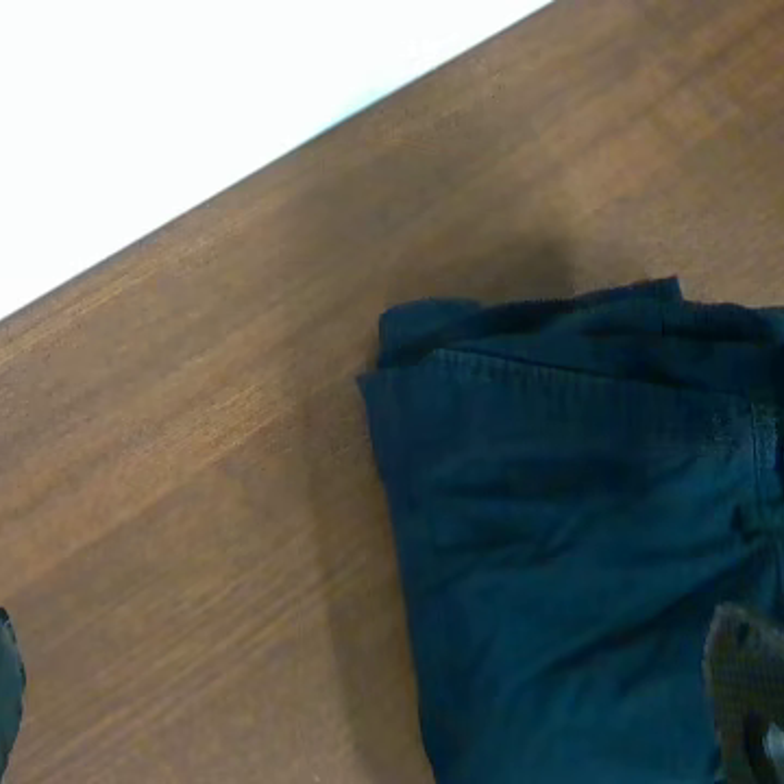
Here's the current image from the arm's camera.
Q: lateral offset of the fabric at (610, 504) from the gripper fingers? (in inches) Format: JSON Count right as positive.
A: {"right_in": 4.5}
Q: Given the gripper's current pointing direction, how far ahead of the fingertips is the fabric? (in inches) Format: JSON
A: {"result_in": 8.0}
